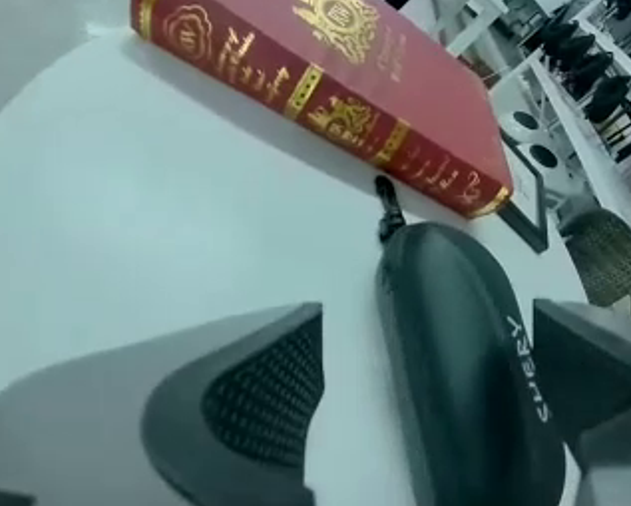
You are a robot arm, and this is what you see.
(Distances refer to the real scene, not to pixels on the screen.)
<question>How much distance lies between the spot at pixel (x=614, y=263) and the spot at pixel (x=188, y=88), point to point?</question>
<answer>The straight-line distance between the spot at pixel (x=614, y=263) and the spot at pixel (x=188, y=88) is 92.1 cm.</answer>
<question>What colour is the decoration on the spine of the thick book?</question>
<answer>Gold</answer>
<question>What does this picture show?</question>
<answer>A robot gripper's dark fingers are over a white table holding a dark rounded case and a thick red book with gold decoration, with a cluttered room behind.</answer>
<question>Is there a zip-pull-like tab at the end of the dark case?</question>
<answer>Yes, there is.</answer>
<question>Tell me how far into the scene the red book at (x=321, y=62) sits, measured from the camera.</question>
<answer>Relative to the camera, the red book at (x=321, y=62) sits at a depth of 14.4 cm.</answer>
